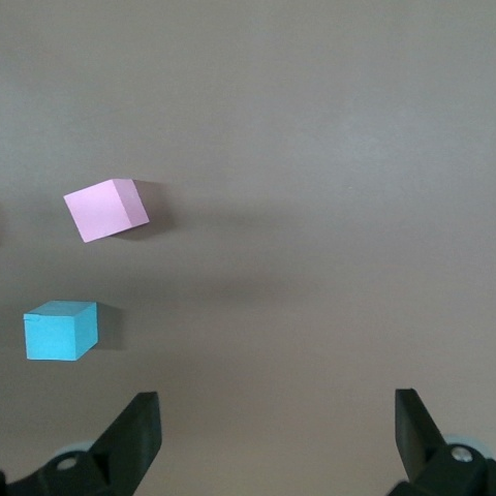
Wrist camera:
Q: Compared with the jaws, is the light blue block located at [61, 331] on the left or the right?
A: left
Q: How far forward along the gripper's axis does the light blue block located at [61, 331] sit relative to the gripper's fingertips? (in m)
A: 0.320 metres
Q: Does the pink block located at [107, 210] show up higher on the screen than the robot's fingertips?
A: yes
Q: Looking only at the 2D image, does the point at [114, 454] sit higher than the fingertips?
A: no
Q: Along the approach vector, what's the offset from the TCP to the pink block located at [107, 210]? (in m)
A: 0.311 metres
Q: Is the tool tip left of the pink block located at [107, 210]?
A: no
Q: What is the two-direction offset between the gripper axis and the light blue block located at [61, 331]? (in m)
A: left: 0.286 metres, down: 0.078 metres
